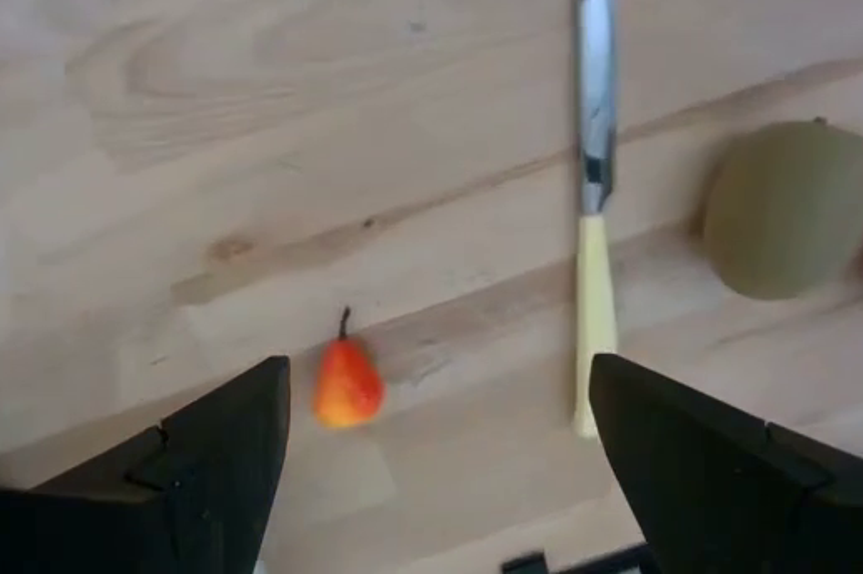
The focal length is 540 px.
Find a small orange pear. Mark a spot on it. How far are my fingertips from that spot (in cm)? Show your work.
Where the fingertips would meet: pixel (438, 373), depth ≈ 11.0 cm
Small orange pear: pixel (348, 387), depth ≈ 22.7 cm
Forward = object depth − fingertip depth = 22.7 − 11.0 = 11.7 cm
Right of the fingertips ≈ -2.7 cm
Down from the fingertips ≈ 2.7 cm
Distance = √(forward² + right² + down²) = √(11.7² + (-2.7)² + 2.7²) = 12.3 cm
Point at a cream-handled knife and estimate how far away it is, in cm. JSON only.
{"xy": [595, 224], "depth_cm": 22.9}
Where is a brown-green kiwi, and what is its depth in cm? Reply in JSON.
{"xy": [793, 207], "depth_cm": 20.0}
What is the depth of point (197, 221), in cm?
21.4
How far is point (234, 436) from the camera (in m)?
0.08
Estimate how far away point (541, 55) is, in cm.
20.8
